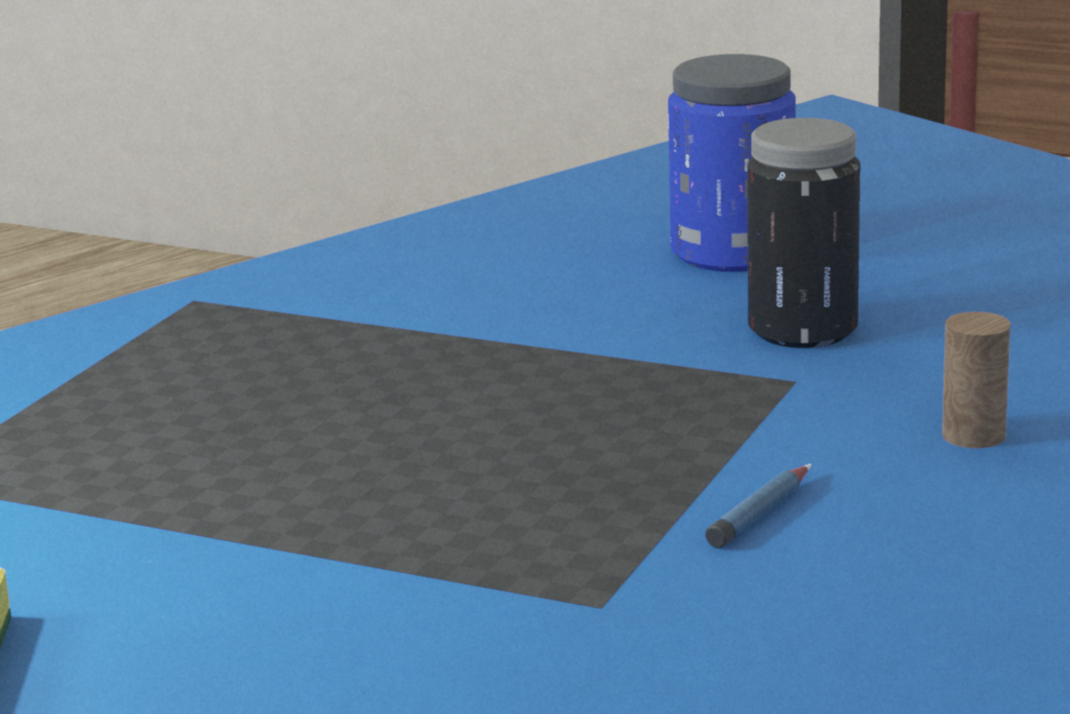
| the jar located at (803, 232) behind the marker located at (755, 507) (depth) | 19 cm. |
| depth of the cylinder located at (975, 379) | 127 cm. |
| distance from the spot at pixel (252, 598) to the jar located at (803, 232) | 43 cm. |
